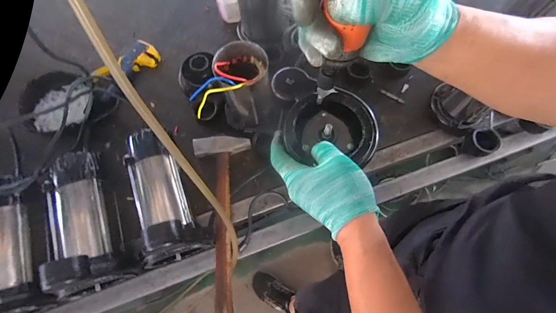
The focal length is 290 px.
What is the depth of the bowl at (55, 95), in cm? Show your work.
Endpoints: (18, 102), (88, 102)
Real size ~ 15.2 cm
Size in the image = 88 - 18 = 70 px
Depth = focal length * real size / size in the image = 290 * 15.2 / 70 = 63.0 cm
